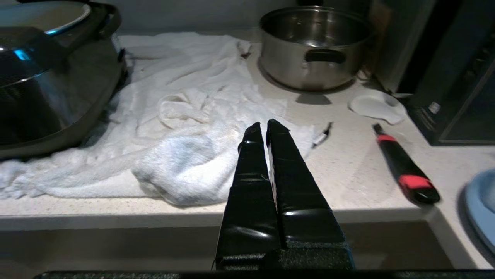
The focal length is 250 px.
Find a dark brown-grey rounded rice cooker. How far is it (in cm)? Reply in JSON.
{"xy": [317, 37], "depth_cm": 65.8}
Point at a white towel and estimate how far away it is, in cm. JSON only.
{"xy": [179, 115], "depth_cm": 47.2}
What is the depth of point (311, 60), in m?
0.44
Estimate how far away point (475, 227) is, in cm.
32.7
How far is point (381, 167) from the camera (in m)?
0.41
